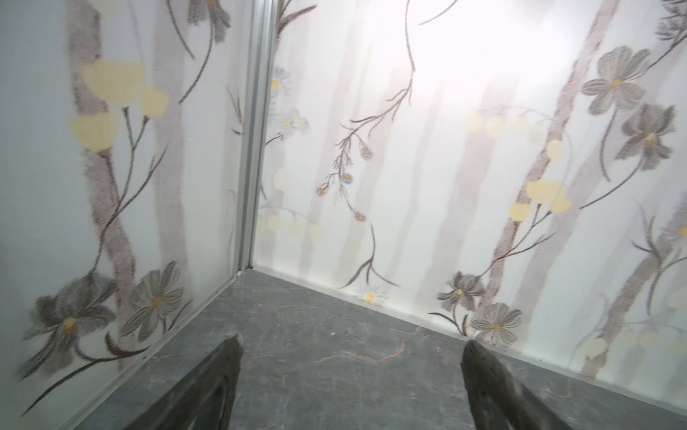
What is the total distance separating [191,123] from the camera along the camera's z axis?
13.98 inches

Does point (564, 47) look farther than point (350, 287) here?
No

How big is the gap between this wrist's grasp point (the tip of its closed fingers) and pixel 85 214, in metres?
0.330

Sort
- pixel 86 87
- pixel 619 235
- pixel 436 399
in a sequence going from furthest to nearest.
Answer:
pixel 619 235
pixel 436 399
pixel 86 87

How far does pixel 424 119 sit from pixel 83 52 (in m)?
0.456

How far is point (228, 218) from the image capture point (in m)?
0.500

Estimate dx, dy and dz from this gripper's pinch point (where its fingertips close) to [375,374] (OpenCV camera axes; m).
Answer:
(0.039, 0.196, 0.295)

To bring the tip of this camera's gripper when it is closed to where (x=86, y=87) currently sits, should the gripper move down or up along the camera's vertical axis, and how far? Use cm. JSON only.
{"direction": "up", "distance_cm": 16.2}

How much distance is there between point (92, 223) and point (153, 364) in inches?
7.56

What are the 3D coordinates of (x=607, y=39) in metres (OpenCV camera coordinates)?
(0.415, -0.263, 0.388)

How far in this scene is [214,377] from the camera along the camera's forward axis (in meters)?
0.077

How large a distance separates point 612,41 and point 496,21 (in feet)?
0.605

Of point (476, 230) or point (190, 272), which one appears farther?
point (476, 230)

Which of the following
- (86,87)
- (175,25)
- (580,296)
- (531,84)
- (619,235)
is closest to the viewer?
(86,87)

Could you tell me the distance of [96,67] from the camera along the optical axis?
0.763ft

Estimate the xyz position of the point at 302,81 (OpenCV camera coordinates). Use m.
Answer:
(-0.096, -0.239, 0.467)

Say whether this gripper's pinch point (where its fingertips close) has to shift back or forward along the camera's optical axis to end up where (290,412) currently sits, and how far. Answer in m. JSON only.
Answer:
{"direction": "forward", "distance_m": 0.218}

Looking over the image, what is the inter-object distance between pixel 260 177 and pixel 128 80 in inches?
11.02

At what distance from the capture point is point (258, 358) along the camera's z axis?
36.6 centimetres

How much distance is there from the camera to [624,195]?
1.456 ft

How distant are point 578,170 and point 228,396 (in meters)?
0.603

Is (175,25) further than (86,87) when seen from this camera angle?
Yes

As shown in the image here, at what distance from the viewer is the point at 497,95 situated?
1.415 ft

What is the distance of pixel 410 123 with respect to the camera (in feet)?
1.523

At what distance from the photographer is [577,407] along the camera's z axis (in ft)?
1.395

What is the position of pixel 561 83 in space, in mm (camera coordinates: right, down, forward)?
(363, -208, 413)

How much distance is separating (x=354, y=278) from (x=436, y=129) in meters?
0.351
